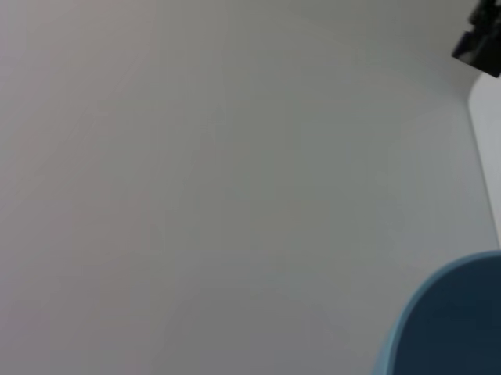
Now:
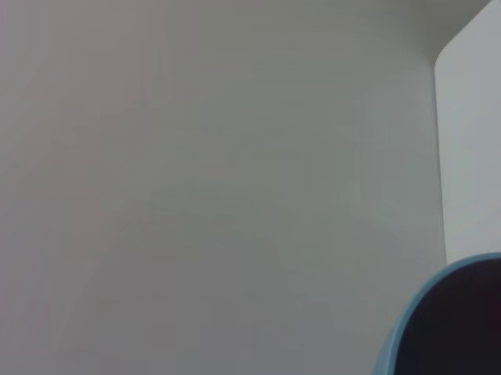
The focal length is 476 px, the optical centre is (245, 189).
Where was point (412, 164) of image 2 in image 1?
[460, 208]
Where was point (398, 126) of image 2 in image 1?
[437, 173]
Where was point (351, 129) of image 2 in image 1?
[389, 185]
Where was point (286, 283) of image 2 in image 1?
[346, 357]
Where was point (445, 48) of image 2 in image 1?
[472, 84]
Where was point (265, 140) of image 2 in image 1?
[303, 213]
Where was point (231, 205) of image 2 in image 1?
[279, 284]
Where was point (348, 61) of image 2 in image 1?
[375, 118]
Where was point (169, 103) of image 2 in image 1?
[207, 196]
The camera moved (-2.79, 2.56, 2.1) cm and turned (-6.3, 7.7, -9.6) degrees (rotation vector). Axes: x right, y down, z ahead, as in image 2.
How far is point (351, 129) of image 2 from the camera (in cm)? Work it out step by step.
In image 1: (389, 185)
Lens distortion: small
Corrected for the turn = (389, 185) rotated by (6.3, -7.7, 9.6) degrees = (325, 152)
Disparity in x = 325 − 351 = -26 px
Pixels from centre = 325 − 245 = 80 px
Depth = (focal length × move right − pixels from centre × move ahead) / disparity = (476 × (-2.79) − 80 × 2.1) / (-26) = (-1328.04 − 168) / (-26) = -1496.04 / (-26) = 57.5 cm
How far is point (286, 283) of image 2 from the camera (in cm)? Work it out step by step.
In image 1: (346, 357)
Lens distortion: small
Corrected for the turn = (346, 357) rotated by (6.3, -7.7, 9.6) degrees = (255, 307)
Disparity in x = 255 − 286 = -31 px
Pixels from centre = 255 − 245 = 10 px
Depth = (focal length × move right − pixels from centre × move ahead) / disparity = (476 × (-2.79) − 10 × 2.1) / (-31) = (-1328.04 − 21) / (-31) = -1349.04 / (-31) = 43.5 cm
